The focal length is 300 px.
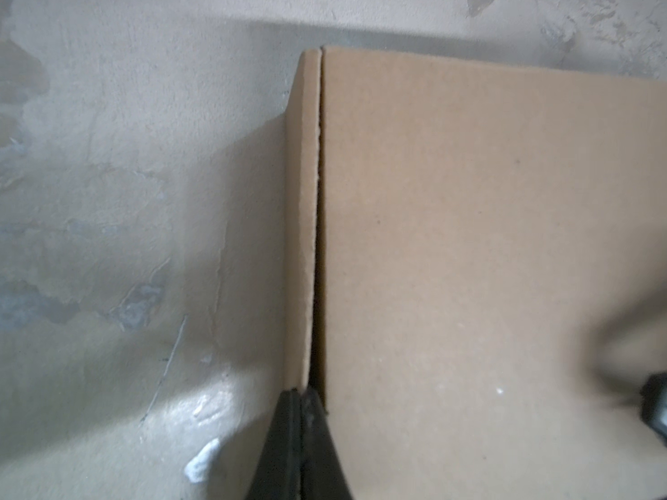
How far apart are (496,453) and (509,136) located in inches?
4.12

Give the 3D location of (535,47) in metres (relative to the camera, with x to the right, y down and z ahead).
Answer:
(0.140, -0.134, 0.225)

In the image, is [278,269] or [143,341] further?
[278,269]

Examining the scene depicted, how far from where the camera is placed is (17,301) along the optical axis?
0.091 metres

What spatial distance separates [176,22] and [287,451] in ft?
0.468

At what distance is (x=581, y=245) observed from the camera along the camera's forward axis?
125mm

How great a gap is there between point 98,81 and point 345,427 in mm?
139

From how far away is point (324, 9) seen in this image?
14.1 centimetres

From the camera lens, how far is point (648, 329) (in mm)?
134

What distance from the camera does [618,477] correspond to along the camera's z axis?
0.439ft

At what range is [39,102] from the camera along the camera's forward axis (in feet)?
0.295

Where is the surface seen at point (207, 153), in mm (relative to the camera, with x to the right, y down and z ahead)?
(-53, -37, 118)

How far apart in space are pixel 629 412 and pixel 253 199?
0.167 m

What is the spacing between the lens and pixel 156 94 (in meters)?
0.108

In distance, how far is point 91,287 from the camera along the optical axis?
0.101 meters

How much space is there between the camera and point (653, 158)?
0.133m

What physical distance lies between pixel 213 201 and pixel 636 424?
0.184 meters

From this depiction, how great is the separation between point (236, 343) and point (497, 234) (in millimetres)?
109

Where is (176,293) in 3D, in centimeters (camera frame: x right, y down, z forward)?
(-6.4, 1.6, 11.6)

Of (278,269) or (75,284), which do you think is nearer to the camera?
(75,284)

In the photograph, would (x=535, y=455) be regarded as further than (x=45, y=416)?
Yes
